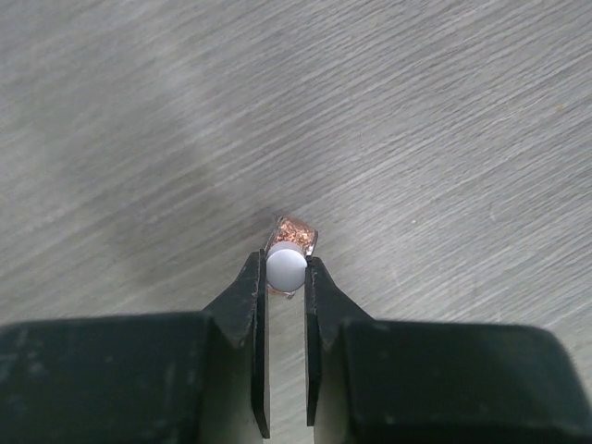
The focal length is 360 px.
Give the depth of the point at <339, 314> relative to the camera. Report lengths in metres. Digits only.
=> 0.085
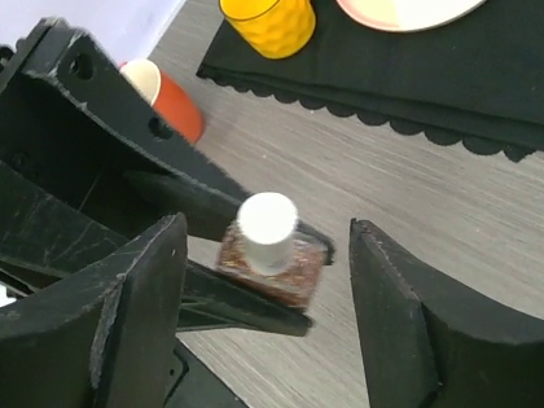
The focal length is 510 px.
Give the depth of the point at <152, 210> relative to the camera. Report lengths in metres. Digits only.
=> 0.203
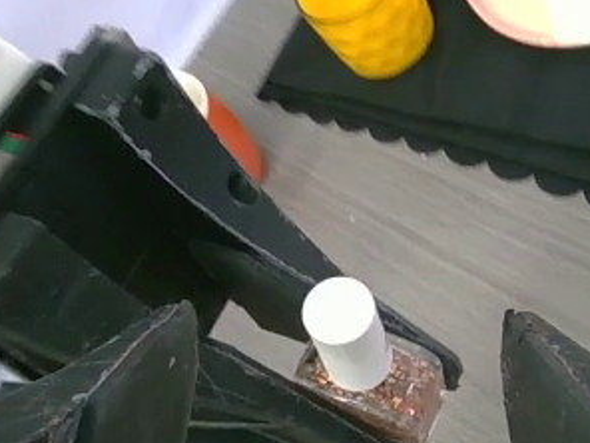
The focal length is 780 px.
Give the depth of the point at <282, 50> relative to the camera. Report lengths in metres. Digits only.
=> 0.703
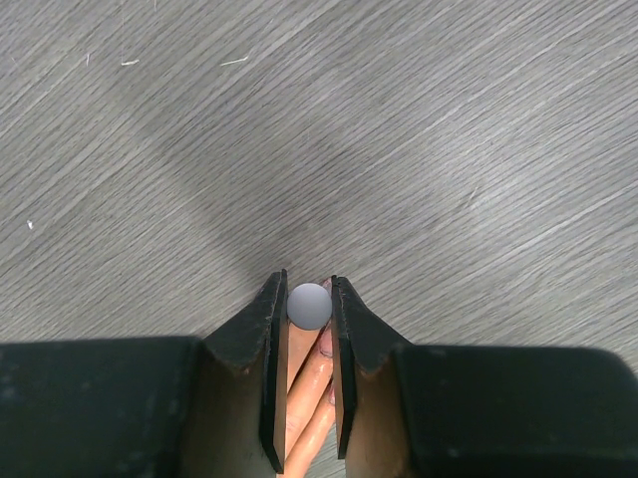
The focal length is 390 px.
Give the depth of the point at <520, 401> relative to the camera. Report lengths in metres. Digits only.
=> 0.031
